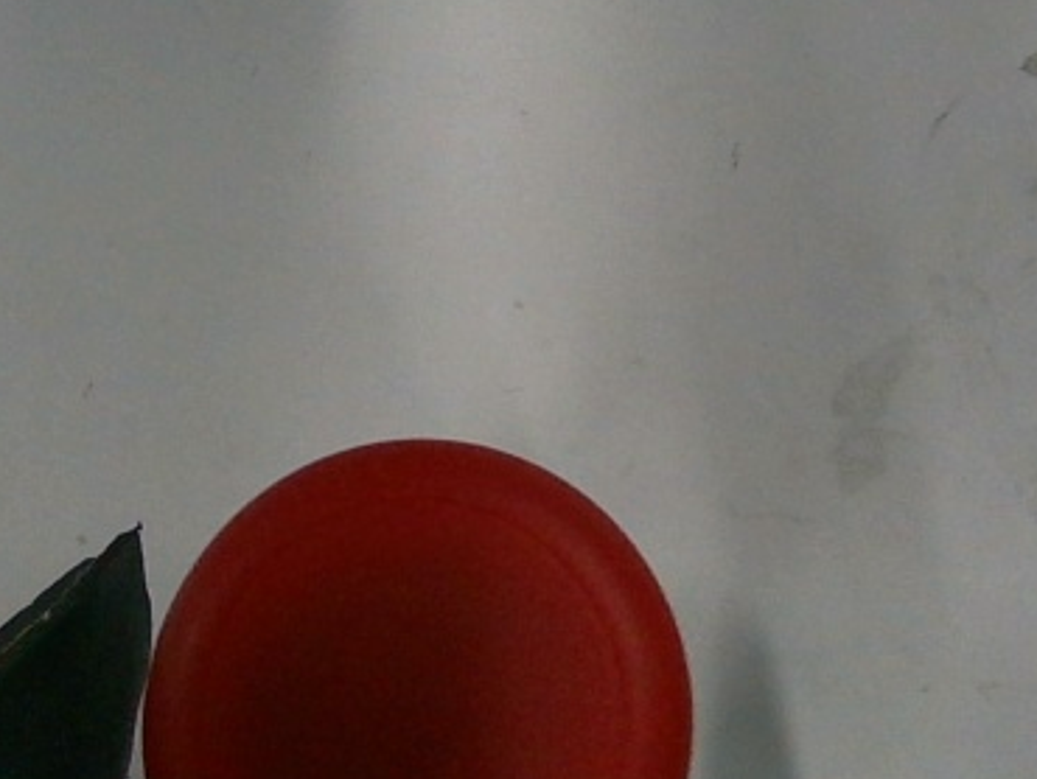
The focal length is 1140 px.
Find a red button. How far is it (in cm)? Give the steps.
Pixel: (419, 704)
Edges: (147, 715), (690, 715)
Apparent span = 690 - 147 = 543 px
True span: about 3.6 cm
Distance from the camera = focal length * true span / apparent span = 1140 * 3.6 / 543 = 7.6 cm
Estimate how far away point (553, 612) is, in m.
0.076
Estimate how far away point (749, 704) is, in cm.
14.0
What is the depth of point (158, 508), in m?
0.145
